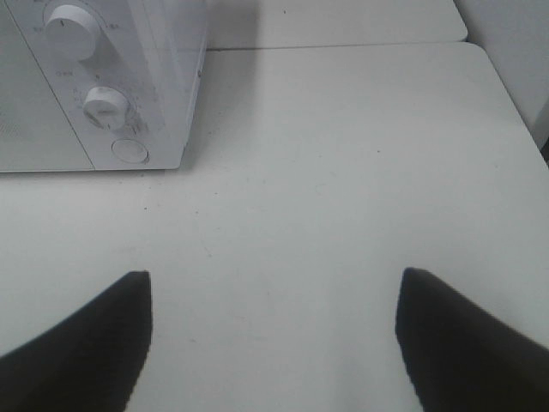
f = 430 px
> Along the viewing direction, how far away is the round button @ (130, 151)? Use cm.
44.4
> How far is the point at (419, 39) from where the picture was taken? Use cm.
63.5
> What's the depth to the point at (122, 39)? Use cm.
34.5
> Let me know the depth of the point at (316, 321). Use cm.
36.6
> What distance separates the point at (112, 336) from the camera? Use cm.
9.3
